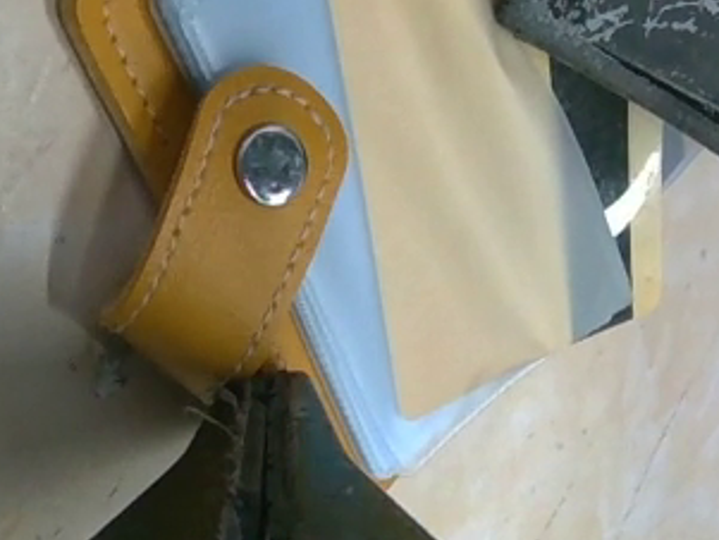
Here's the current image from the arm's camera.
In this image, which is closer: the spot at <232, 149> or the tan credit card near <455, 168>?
the spot at <232, 149>
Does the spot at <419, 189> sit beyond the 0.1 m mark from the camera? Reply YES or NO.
YES
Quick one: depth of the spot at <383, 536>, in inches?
3.6 in
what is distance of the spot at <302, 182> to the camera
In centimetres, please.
12.9 cm
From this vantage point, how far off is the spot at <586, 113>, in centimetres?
16.9 cm
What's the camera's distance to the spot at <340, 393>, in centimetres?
15.5 cm
